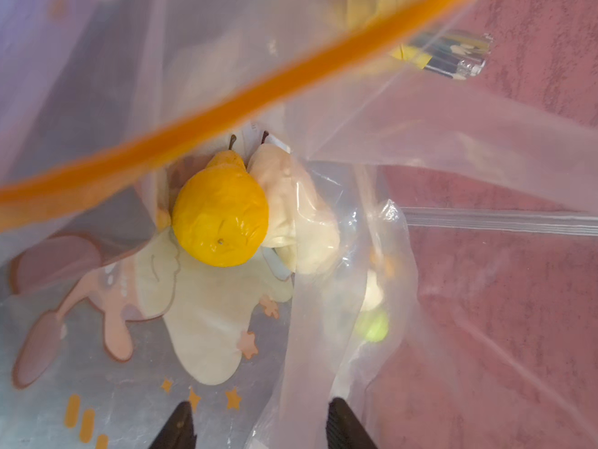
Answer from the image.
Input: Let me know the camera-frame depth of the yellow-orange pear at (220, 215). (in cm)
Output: Maybe 20.4 cm.
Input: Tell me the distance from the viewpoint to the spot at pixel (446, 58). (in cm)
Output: The depth is 33.9 cm.
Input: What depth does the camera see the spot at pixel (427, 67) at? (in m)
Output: 0.355 m, roughly.
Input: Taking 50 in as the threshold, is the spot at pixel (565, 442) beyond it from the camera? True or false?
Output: false
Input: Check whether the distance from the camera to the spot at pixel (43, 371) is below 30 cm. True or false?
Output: true
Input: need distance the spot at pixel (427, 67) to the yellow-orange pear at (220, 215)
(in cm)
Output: Approximately 28.3 cm.
